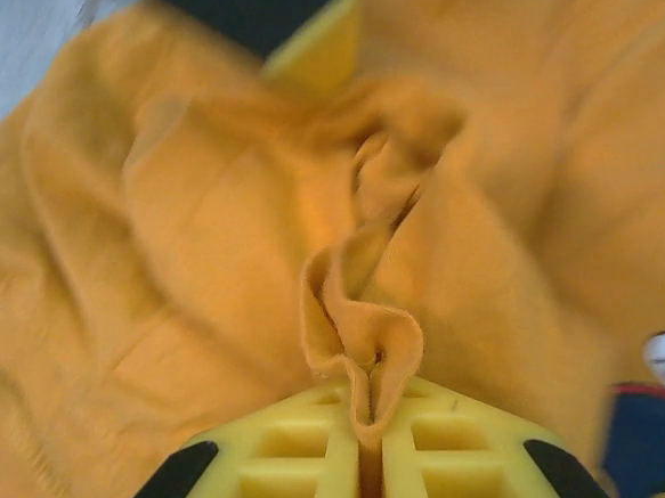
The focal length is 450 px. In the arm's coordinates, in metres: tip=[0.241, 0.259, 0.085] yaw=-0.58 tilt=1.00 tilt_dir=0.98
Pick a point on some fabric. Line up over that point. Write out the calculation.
Fabric: pixel (487, 220)
Going straight down, the gripper lands at: (368, 436)
Offset right in the image: about 0.028 m
Offset up in the image: about 0.037 m
Image right, in the arm's axes = (cos(yaw), sin(yaw)) = (cos(-0.58), sin(-0.58)) = (0.836, -0.548)
Image up, in the arm's axes = (-sin(yaw), cos(yaw)) = (0.548, 0.836)
Move = offset right * image right + offset up * image up = 0.028 * (0.836, -0.548) + 0.037 * (0.548, 0.836) = (0.044, 0.016) m
Target = tip + move = (0.241, 0.259) + (0.044, 0.016) = (0.285, 0.275) m
Length of the move = sqrt(0.044^2 + 0.016^2) = 0.047 m
Lined up to begin with (within 0.02 m)? 0.047 >= 0.02, so no
